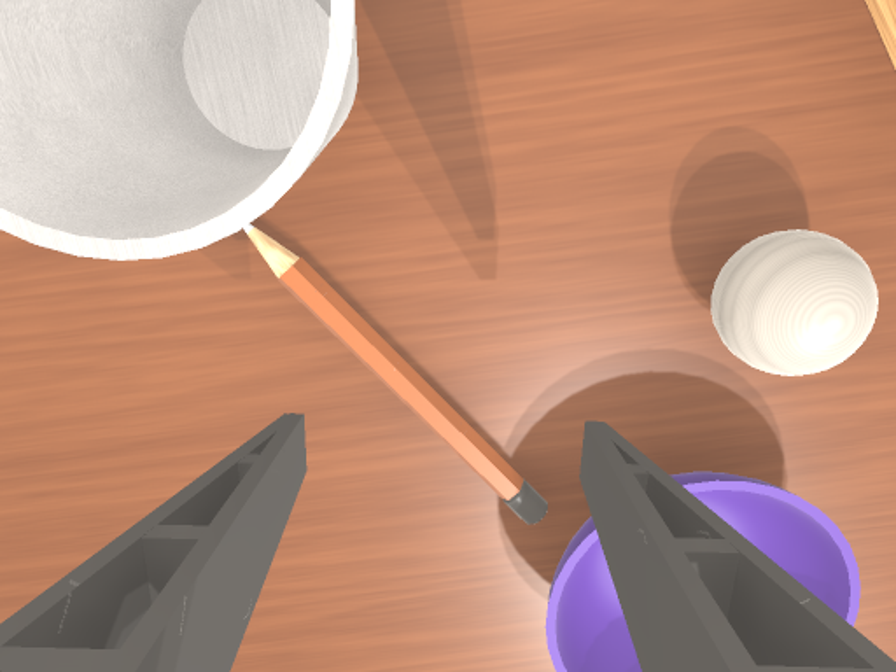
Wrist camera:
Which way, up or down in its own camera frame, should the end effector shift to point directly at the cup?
up
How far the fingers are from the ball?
approx. 93 mm
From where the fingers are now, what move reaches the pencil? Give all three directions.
14 mm to the left / 1 mm up / 42 mm forward
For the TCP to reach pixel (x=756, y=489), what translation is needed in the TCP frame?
88 mm to the right / 25 mm down / 23 mm forward
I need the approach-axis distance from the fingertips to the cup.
approx. 24 mm
